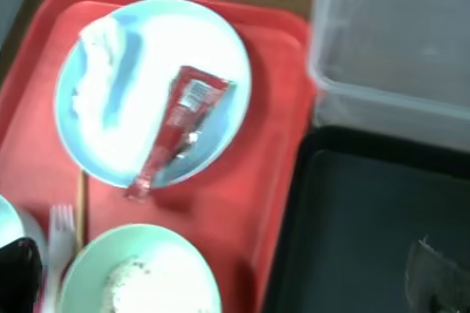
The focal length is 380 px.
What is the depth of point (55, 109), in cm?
35.6
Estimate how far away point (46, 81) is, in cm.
39.2
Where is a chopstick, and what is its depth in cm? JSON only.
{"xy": [81, 205], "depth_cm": 34.1}
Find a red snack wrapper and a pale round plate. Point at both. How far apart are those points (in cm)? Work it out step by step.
Red snack wrapper: pixel (198, 88), depth ≈ 34.0 cm
Pale round plate: pixel (181, 35), depth ≈ 37.3 cm
Offset in the image plane ≈ 5.8 cm
Depth offset = 37.3 - 34.0 = 3.3 cm
Total distance = √(offset in the image plane² + depth offset²) = √(5.8² + 3.3²) = 6.7 cm
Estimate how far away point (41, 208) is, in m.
0.35
